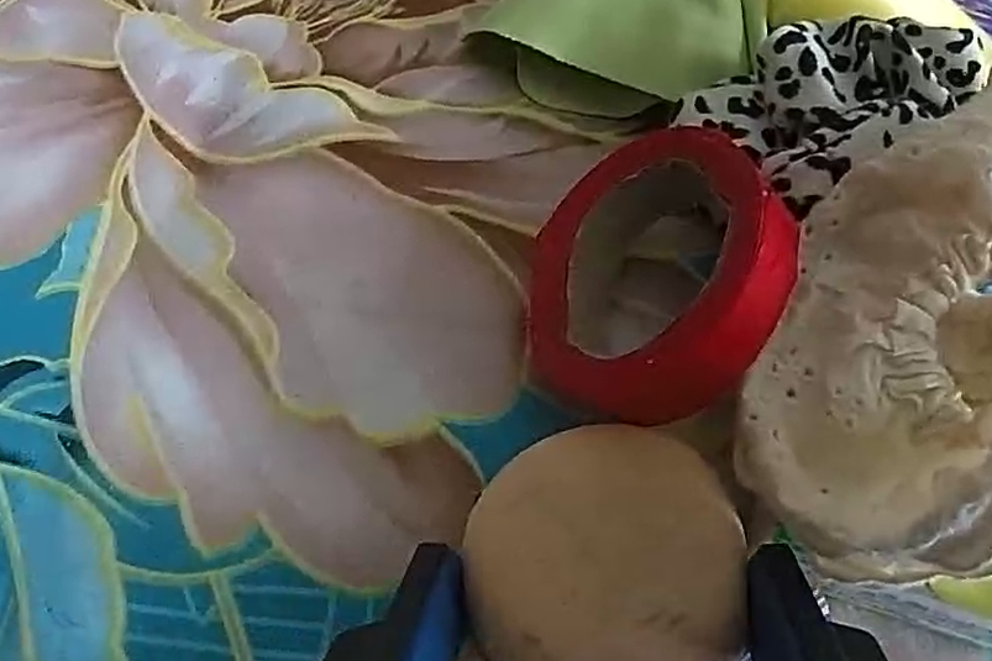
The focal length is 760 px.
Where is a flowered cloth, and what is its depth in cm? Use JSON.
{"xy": [68, 293], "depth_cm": 13.6}
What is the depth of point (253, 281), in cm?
15.0
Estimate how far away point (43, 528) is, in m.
0.112
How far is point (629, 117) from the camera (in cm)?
18.7
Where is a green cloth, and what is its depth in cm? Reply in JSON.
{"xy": [645, 8], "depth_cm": 17.1}
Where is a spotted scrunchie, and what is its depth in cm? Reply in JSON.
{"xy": [830, 92], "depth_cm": 14.5}
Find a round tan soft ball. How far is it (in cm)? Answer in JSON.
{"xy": [603, 544], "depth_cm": 11.7}
